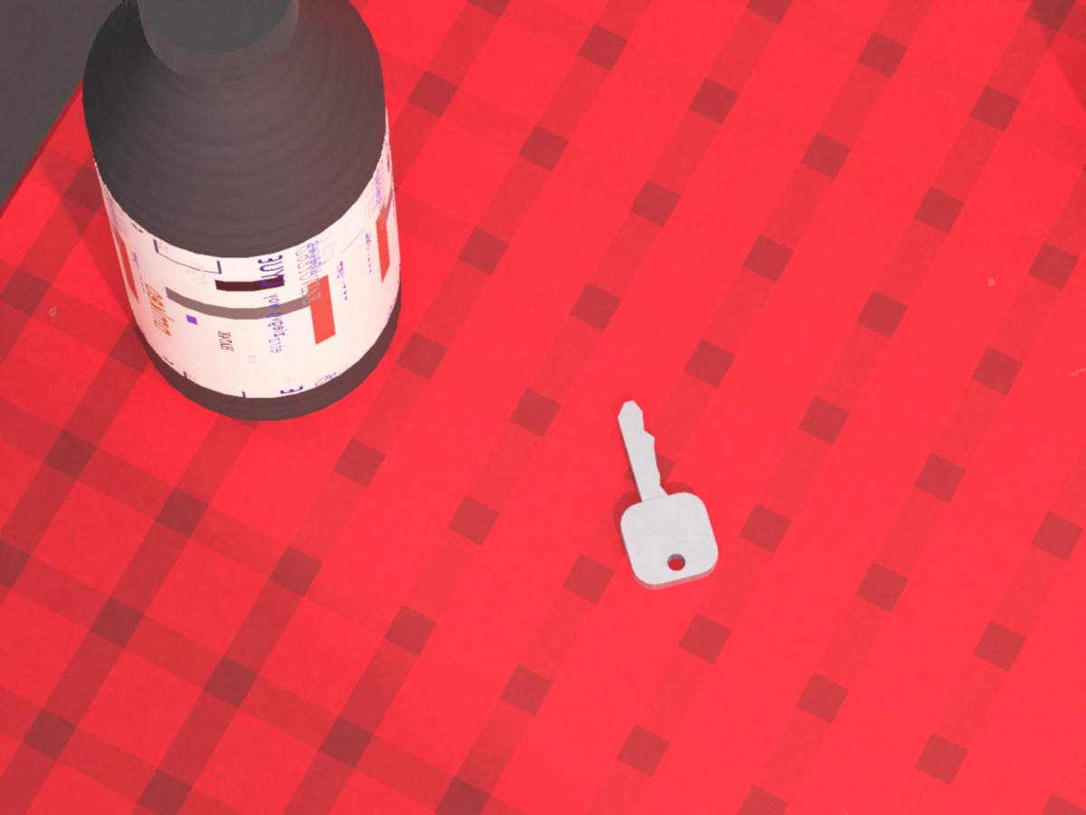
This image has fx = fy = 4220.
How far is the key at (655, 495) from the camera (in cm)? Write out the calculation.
Real size ≈ 4.3 cm
Endpoints: (628, 402), (681, 582)
Size in pixels = √((681 - 628)² + (582 - 402)²) = 188 px
Distance from the camera = focal length · real size / size in pixels = 4220 · 4.3 / 188 = 96.5 cm
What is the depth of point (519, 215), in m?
0.947
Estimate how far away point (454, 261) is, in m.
0.943
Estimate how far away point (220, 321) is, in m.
0.875
